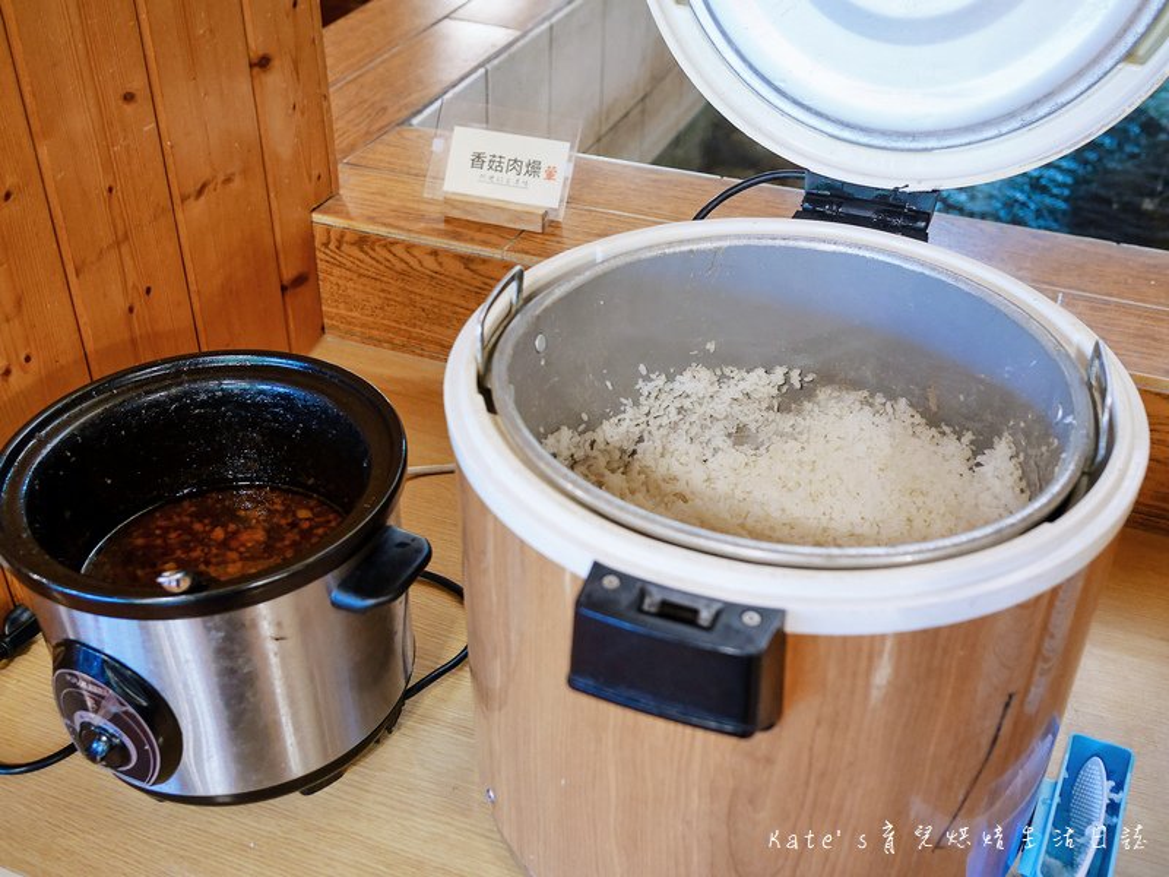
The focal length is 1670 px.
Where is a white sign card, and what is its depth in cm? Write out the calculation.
Position in the image: (506, 167)
Endpoints: (447, 160), (567, 174)
Span in the image = √((567 − 447)² + (174 − 160)²) = 121 px
Physical span ≈ 10.3 cm
Depth = focal length × physical span / span in the image = 1670 × 10.3 / 121 = 142.2 cm
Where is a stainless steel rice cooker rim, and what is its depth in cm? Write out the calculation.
Position in the image: (763, 548)
Endpoints: (482, 382), (1101, 465)
Span in the image = √((1101 − 482)² + (465 − 382)²) = 625 px
Physical span ≈ 32.8 cm
Depth = focal length × physical span / span in the image = 1670 × 32.8 / 625 = 87.6 cm
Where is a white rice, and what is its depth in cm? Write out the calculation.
Position in the image: (794, 462)
Endpoints: (548, 436), (1026, 488)
Span in the image = √((1026 − 548)² + (488 − 436)²) = 481 px
Physical span ≈ 31.6 cm
Depth = focal length × physical span / span in the image = 1670 × 31.6 / 481 = 109.7 cm
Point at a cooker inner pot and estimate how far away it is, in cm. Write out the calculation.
Position in the image: (805, 332)
Endpoints: (503, 336), (1086, 389)
Span in the image = √((1086 − 503)² + (389 − 336)²) = 585 px
Physical span ≈ 37.5 cm
Depth = focal length × physical span / span in the image = 1670 × 37.5 / 585 = 107.1 cm
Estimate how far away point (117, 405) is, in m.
1.094
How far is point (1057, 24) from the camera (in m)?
1.018
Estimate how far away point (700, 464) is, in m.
1.108
